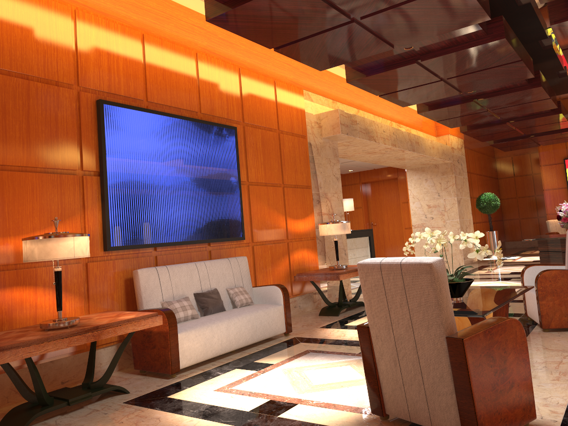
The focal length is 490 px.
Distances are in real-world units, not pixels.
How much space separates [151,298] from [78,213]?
103cm

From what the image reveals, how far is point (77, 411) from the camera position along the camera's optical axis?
3536 millimetres

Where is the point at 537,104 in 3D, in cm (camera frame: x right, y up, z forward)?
(490, 173, 952)

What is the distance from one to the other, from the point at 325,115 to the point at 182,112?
3226mm

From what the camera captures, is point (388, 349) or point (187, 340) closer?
point (388, 349)

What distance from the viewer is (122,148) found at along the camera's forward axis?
15.9 feet

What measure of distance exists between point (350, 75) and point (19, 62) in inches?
173

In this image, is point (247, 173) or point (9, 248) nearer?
point (9, 248)

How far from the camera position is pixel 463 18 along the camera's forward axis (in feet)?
17.2

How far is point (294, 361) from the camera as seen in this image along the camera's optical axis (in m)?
4.43

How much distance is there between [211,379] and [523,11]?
267 inches

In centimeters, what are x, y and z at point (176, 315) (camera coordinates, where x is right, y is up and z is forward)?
(-101, -115, 462)

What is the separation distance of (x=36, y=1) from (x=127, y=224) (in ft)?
7.08

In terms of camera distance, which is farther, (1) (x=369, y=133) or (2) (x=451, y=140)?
(2) (x=451, y=140)

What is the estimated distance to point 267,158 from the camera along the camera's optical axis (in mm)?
6889

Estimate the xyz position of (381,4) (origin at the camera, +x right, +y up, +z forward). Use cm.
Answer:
(95, 183, 475)

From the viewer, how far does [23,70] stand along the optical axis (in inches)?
165

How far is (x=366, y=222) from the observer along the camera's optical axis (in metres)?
16.1

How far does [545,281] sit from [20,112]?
5.03 meters

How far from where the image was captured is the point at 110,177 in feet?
15.4

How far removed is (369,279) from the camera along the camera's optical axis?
280 cm

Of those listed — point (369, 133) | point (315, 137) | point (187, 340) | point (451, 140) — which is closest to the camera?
point (187, 340)

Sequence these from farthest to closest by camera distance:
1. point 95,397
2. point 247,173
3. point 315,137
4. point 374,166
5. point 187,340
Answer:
1. point 374,166
2. point 315,137
3. point 247,173
4. point 187,340
5. point 95,397
